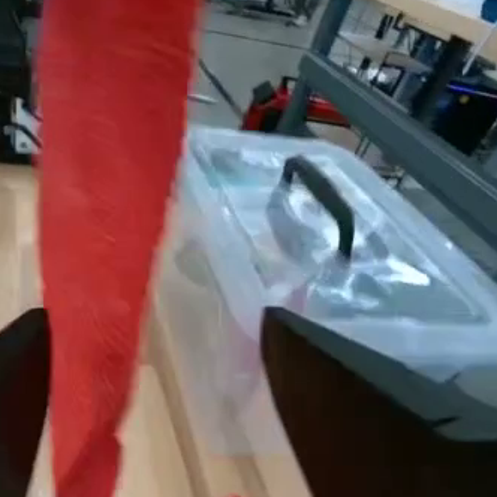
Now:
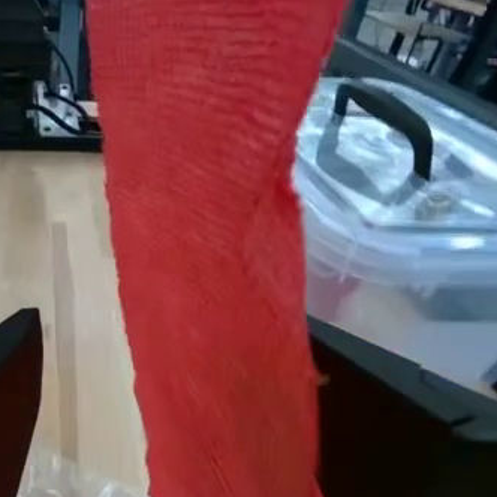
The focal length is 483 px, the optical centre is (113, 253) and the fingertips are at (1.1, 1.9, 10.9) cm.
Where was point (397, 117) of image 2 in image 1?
[328, 202]
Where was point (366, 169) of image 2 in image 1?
[302, 235]
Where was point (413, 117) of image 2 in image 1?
[339, 204]
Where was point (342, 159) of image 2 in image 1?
[287, 217]
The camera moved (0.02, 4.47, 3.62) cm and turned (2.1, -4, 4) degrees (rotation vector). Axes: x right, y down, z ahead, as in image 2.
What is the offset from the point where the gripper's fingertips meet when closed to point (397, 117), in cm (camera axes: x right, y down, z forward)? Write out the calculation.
Same point in image 1: (328, 202)
Lens distortion: small
With the camera's turn undone = (328, 202) rotated by (-2.1, 4, -4) degrees = (365, 202)
Shift in y = 202 − 117 = 85 px
Pixels from centre = 202 − 253 = -51 px
Depth = (focal length × move down − pixels from centre × move ahead) ÷ shift = (483 × 4.47 − (-51) × 3.62) ÷ 85 = (2159.01 − (-184.62)) ÷ 85 = 2343.63 ÷ 85 = 27.6 cm
Right of the camera ≈ 16.5 cm
Down from the camera ≈ -7.8 cm
From the fingertips = (right, down, depth) − fingertips = (16.5, -7.8, 27.6) − (1.1, 1.9, 10.9) = (15.4, -9.7, 16.7) cm
Between the fingers? no
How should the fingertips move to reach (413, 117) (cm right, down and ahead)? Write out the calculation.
Same point in image 1: (339, 204)
Lens distortion: small
With the camera's turn undone = (339, 204) rotated by (-2.1, 4, -4) degrees = (377, 203)
Shift in y = 203 − 117 = 86 px
Pixels from centre = 203 − 253 = -50 px
Depth = (focal length × move down − pixels from centre × move ahead) ÷ shift = (483 × 4.47 − (-50) × 3.62) ÷ 86 = (2159.01 − (-181)) ÷ 86 = 2340.01 ÷ 86 = 27.2 cm
Right of the camera ≈ 17.2 cm
Down from the camera ≈ -7.8 cm
From the fingertips = (right, down, depth) − fingertips = (17.2, -7.8, 27.2) − (1.1, 1.9, 10.9) = (16.1, -9.7, 16.3) cm
Between the fingers? no
